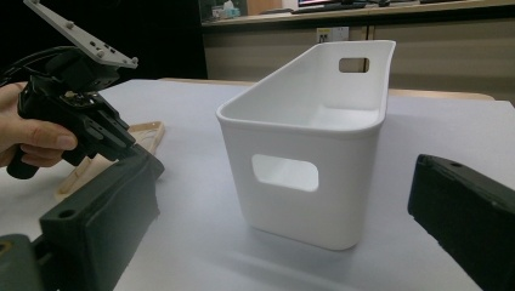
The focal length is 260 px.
1. How wide does the hand have to open to take the white bin at column 305, row 107, in centimetres?
8.8 cm.
2. How far into the scene is the white bin at column 305, row 107, counting from the camera, in centimetres?
34.1 cm.
